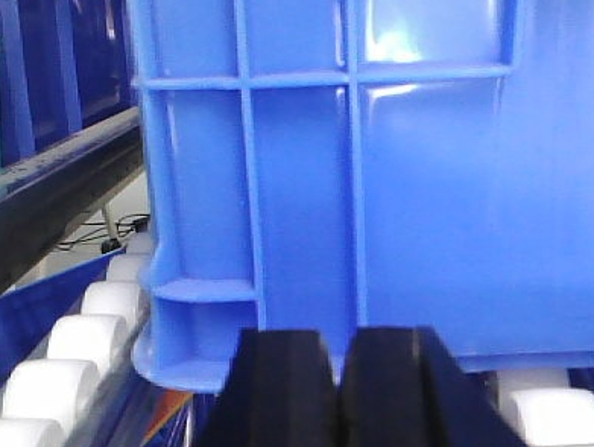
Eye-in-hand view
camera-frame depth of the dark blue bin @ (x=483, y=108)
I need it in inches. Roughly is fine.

Approximately 8 in.

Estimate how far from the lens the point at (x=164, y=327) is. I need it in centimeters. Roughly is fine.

It's about 26 cm away.

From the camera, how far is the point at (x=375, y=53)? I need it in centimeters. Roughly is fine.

I'd estimate 21 cm.

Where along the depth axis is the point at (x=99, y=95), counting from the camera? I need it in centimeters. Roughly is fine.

67 cm from the camera.

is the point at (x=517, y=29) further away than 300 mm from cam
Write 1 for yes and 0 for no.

0

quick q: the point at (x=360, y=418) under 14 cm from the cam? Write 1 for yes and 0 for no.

1

